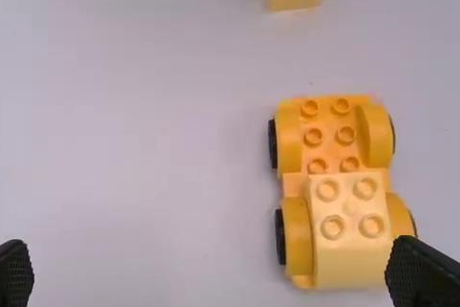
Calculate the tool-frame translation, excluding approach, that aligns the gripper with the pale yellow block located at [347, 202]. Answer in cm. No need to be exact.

It's 6 cm right and 3 cm down in the gripper's frame.

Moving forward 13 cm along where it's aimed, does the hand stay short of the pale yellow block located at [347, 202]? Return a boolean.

false

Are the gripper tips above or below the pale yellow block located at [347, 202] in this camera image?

The gripper tips appear below the pale yellow block located at [347, 202] in the camera image.

